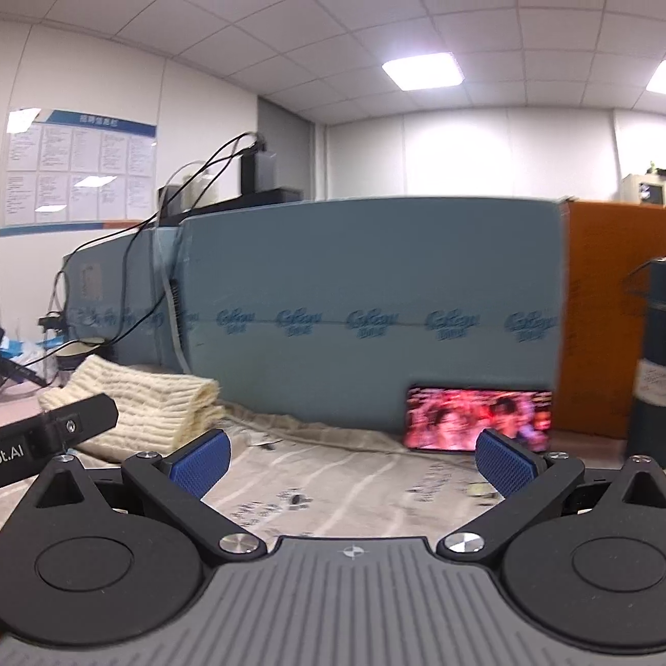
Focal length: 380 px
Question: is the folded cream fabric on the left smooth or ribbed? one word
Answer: ribbed

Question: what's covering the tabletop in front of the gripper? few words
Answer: a beige patterned cloth

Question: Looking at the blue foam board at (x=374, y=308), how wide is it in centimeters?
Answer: 26.0 centimetres

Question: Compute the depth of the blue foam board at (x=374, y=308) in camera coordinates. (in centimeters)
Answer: 41.6 centimetres

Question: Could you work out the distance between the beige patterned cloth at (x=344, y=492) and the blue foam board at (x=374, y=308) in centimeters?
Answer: 19.8 centimetres

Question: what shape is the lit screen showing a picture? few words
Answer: a wide rectangle

